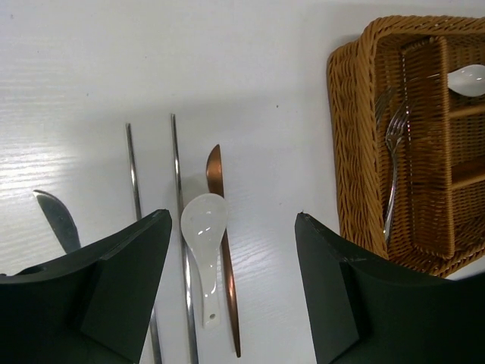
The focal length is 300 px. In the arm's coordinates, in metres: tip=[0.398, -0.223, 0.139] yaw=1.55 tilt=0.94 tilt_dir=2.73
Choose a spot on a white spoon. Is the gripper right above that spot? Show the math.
White spoon: at (467, 80)
Spot straight below the gripper: (170, 198)
Offset right in the picture ≈ 0.392 m
Offset up in the picture ≈ 0.151 m
Picture right, in the arm's axes = (cos(yaw), sin(yaw)) = (cos(1.55), sin(1.55)) = (0.021, 1.000)
Picture up, in the arm's axes = (-sin(yaw), cos(yaw)) = (-1.000, 0.021)
Move = offset right × picture right + offset up × picture up = 0.392 × (0.021, 1.000) + 0.151 × (-1.000, 0.021) = (-0.143, 0.395) m
Goal = tip + move = (0.398, -0.223) + (-0.143, 0.395) = (0.255, 0.172) m
Length of the move = √((-0.143)² + 0.395²) = 0.420 m
Lined up (within 0.02 m)? 0.420 ≥ 0.02, so no
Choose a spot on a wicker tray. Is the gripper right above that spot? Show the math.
Wicker tray: at (408, 53)
Spot straight below the gripper: (170, 198)
Offset right in the picture ≈ 0.273 m
Offset up in the picture ≈ 0.166 m
Picture right, in the arm's axes = (cos(yaw), sin(yaw)) = (cos(1.55), sin(1.55)) = (0.021, 1.000)
Picture up, in the arm's axes = (-sin(yaw), cos(yaw)) = (-1.000, 0.021)
Move = offset right × picture right + offset up × picture up = 0.273 × (0.021, 1.000) + 0.166 × (-1.000, 0.021) = (-0.160, 0.276) m
Goal = tip + move = (0.398, -0.223) + (-0.160, 0.276) = (0.238, 0.053) m
Length of the move = √((-0.160)² + 0.276²) = 0.319 m
Lined up (within 0.02 m)? 0.319 ≥ 0.02, so no
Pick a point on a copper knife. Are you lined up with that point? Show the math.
Copper knife: at (214, 164)
Spot straight below the gripper: (170, 198)
Offset right in the picture ≈ 0.040 m
Offset up in the picture ≈ 0.030 m
Picture right, in the arm's axes = (cos(yaw), sin(yaw)) = (cos(1.55), sin(1.55)) = (0.021, 1.000)
Picture up, in the arm's axes = (-sin(yaw), cos(yaw)) = (-1.000, 0.021)
Move = offset right × picture right + offset up × picture up = 0.040 × (0.021, 1.000) + 0.030 × (-1.000, 0.021) = (-0.029, 0.041) m
Goal = tip + move = (0.398, -0.223) + (-0.029, 0.041) = (0.369, -0.182) m
Length of the move = √((-0.029)² + 0.041²) = 0.050 m
Lined up (within 0.02 m)? 0.050 ≥ 0.02, so no
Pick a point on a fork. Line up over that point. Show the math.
Fork: at (395, 134)
Spot straight below the gripper: (170, 198)
Offset right in the picture ≈ 0.271 m
Offset up in the picture ≈ 0.072 m
Picture right, in the arm's axes = (cos(yaw), sin(yaw)) = (cos(1.55), sin(1.55)) = (0.021, 1.000)
Picture up, in the arm's axes = (-sin(yaw), cos(yaw)) = (-1.000, 0.021)
Move = offset right × picture right + offset up × picture up = 0.271 × (0.021, 1.000) + 0.072 × (-1.000, 0.021) = (-0.066, 0.273) m
Goal = tip + move = (0.398, -0.223) + (-0.066, 0.273) = (0.332, 0.050) m
Length of the move = √((-0.066)² + 0.273²) = 0.281 m
Lined up before moving (within 0.02 m)? 0.281 ≥ 0.02, so no
